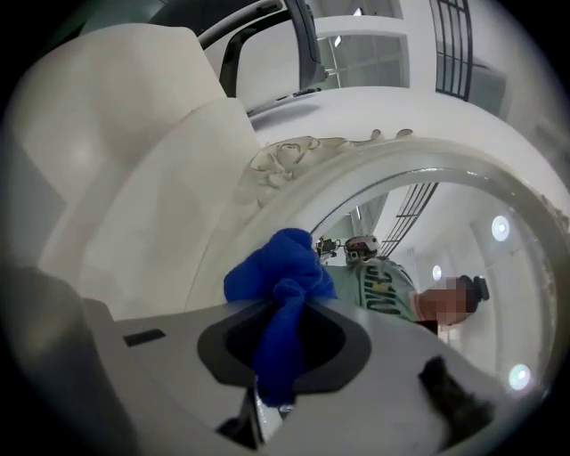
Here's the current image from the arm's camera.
measured distance the surface at (312, 200) to the cloth at (280, 293)	96 millimetres
camera depth of the surface at (247, 272)	103 millimetres
the cloth at (280, 293) depth from viewpoint	94 millimetres
